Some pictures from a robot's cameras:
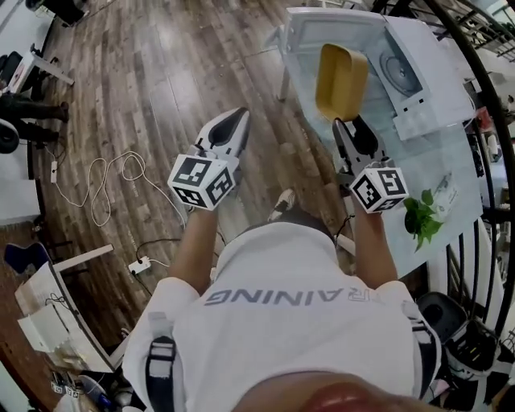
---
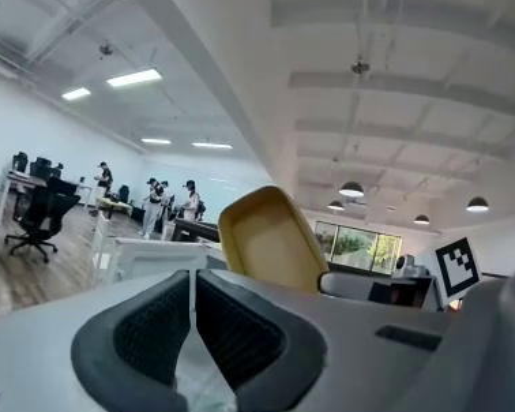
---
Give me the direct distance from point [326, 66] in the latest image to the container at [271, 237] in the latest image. 3.92 m
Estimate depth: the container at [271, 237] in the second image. 0.29 m
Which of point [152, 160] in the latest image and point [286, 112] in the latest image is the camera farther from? Point [152, 160] in the latest image
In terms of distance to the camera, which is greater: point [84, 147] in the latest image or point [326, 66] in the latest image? Point [84, 147] in the latest image
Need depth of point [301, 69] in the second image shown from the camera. 3.36 m
